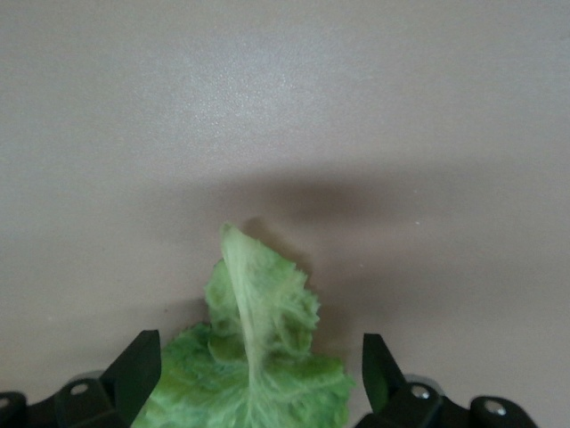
Q1. Could you tell me how far apart pixel column 459, row 278 and pixel column 60, row 82 really are?
A1. 0.232 meters.

Q2. distance camera the green lettuce leaf seen at column 254, row 358
A2. 0.176 meters.

Q3. What depth does the camera see pixel column 538, row 56 at?
A3. 0.165 meters.

Q4. Give me the range from the camera to pixel column 20, row 40.
A4. 0.168 meters.

Q5. What's the length of the vector from the green lettuce leaf seen at column 254, row 358 to pixel column 353, row 167?
A5. 0.110 meters.

Q6. How much distance lies between pixel column 538, row 56 and pixel column 20, row 40, point to point?
A6. 0.253 meters.

Q7. Along the viewing direction, how far away is pixel column 489, row 47?
A7. 0.164 meters.

Q8. How far away does pixel column 60, row 82 sit from the point where this was shot?
A8. 0.172 meters.

